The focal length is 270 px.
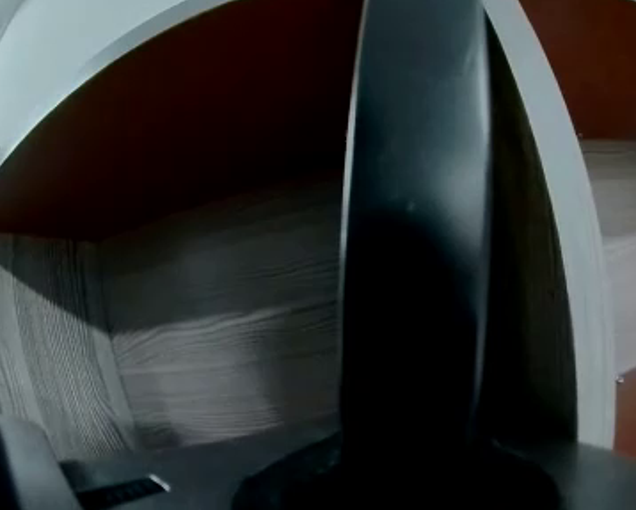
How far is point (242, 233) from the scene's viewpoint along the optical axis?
0.663ft

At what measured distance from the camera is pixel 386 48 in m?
0.061

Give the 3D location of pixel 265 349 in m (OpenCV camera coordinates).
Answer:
(-0.040, 0.067, 0.193)

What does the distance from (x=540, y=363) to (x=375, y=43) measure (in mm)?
96

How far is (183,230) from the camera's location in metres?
0.216

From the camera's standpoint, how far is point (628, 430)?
2.73 inches

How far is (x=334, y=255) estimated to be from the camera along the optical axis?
18.4 centimetres

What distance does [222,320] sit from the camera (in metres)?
0.203

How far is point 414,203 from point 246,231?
0.162 meters

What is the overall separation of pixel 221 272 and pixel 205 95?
13.3 centimetres

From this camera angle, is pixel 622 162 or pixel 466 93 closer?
pixel 466 93

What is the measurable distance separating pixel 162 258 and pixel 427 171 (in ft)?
0.735

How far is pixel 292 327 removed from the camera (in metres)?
0.189

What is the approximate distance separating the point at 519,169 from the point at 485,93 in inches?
0.94

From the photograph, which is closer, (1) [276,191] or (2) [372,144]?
(2) [372,144]

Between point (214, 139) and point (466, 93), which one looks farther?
point (214, 139)

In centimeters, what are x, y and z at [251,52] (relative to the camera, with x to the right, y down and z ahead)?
(-2.5, -6.4, 7.8)

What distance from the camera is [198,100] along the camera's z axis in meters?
0.098

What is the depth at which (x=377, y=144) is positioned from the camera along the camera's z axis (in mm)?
61

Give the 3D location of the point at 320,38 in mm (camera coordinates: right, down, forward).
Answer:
(-3, -68, 74)

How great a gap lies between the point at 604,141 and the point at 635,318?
153 millimetres
